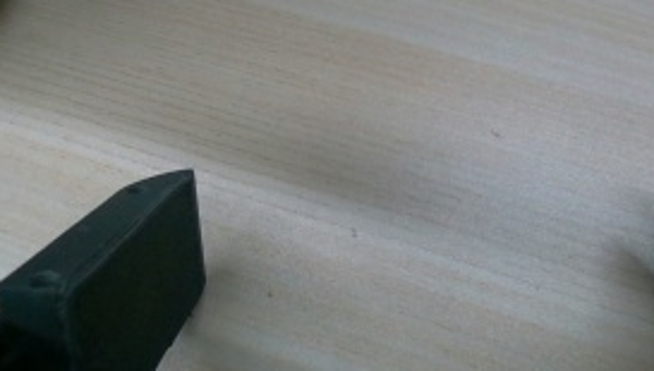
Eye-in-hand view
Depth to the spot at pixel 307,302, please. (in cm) 13.6 cm
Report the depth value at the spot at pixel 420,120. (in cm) 15.7 cm
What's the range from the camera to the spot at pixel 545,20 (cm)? 17.1 cm
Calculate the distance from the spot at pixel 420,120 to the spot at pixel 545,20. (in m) 0.061 m
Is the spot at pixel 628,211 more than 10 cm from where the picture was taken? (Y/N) Y
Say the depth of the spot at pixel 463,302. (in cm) 13.1 cm
